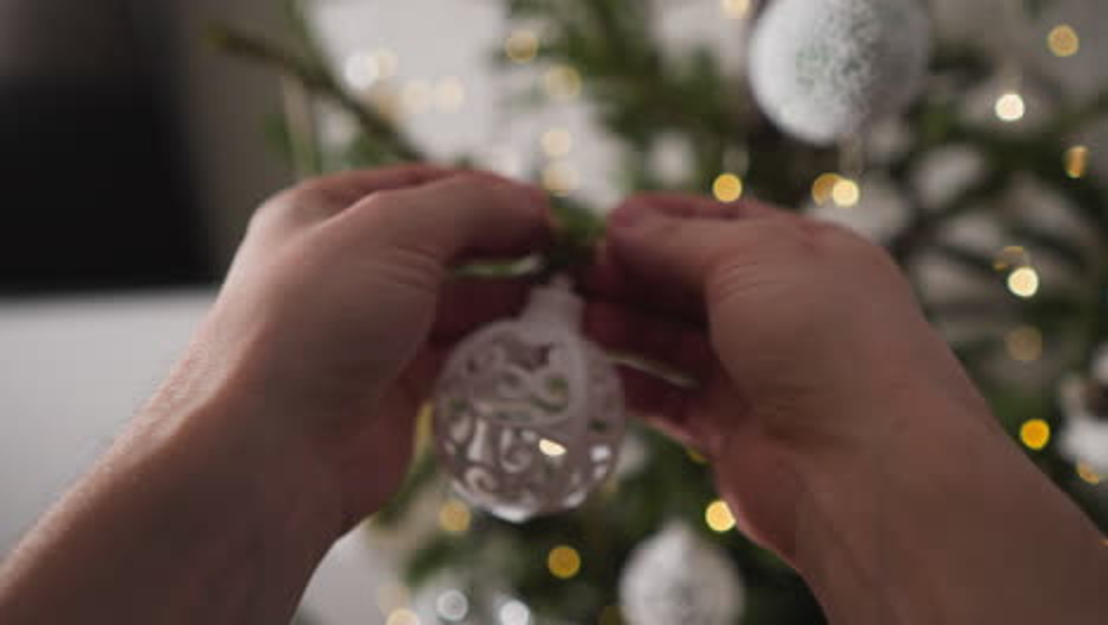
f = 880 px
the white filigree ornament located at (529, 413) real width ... 6.1 cm
